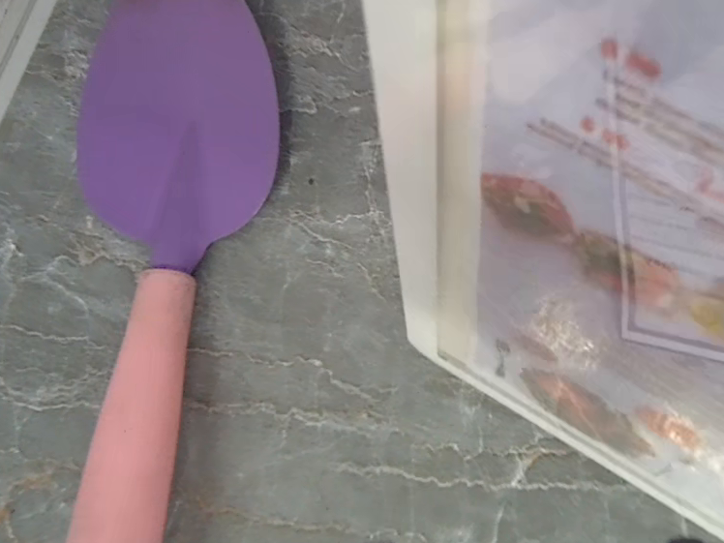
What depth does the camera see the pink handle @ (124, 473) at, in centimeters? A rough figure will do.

about 22 centimeters

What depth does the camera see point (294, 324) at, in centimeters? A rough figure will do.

about 24 centimeters

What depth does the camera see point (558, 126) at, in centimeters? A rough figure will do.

about 8 centimeters

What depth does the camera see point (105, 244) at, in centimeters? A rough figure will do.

about 26 centimeters

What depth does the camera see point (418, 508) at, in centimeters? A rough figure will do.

about 22 centimeters

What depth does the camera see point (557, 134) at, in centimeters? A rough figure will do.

about 8 centimeters

